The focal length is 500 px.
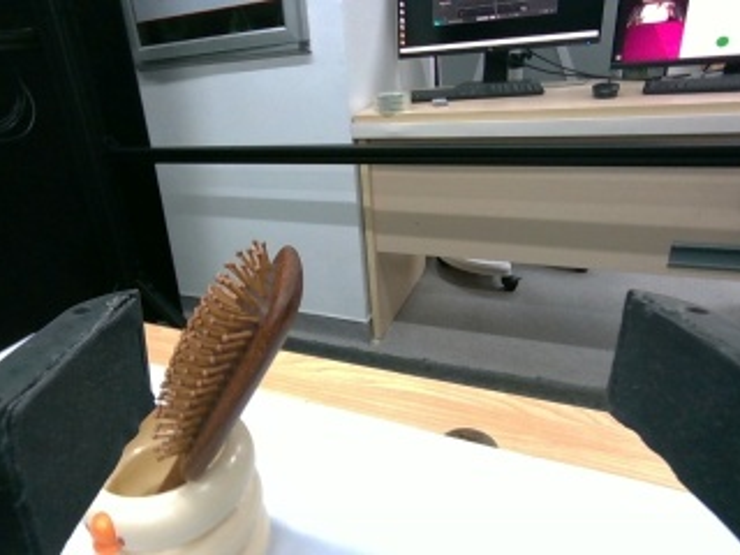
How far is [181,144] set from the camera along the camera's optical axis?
1.60 m

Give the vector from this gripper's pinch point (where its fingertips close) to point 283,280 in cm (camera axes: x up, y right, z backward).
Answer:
(0.7, -4.0, -11.7)

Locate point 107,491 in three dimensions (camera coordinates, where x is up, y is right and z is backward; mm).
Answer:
(-113, -139, -253)

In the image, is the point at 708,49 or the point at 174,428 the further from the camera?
the point at 708,49

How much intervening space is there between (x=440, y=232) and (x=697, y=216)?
610 millimetres

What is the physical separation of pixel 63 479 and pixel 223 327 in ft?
0.53

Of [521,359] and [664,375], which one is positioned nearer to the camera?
[664,375]

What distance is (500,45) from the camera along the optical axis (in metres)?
1.50

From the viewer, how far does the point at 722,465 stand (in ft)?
0.25

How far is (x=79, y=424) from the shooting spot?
0.07m

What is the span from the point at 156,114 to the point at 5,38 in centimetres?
46.0

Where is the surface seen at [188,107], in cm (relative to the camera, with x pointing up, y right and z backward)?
(53.5, -57.3, -153.4)

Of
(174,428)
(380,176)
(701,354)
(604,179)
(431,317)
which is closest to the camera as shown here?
(701,354)

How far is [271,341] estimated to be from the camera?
21.8 centimetres

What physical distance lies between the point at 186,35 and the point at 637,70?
1284mm

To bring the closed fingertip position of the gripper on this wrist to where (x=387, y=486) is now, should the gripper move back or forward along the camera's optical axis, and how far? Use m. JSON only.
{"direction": "forward", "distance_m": 0.263}

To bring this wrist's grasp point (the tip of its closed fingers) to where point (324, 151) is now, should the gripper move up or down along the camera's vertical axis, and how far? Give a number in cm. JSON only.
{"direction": "up", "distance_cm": 29.3}

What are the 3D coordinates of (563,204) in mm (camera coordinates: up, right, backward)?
(185, 485, -1311)

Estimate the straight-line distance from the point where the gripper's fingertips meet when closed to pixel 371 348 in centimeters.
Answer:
157.0

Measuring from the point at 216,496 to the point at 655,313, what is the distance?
0.813 ft

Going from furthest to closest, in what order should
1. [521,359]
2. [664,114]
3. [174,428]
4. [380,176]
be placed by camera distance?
[521,359], [380,176], [664,114], [174,428]

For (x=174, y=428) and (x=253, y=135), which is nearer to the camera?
(x=174, y=428)

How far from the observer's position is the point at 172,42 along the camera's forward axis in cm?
146.0

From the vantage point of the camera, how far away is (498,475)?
38.2 cm

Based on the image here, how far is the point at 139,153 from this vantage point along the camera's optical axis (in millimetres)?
1335

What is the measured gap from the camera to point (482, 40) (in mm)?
1510

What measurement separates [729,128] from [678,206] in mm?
203
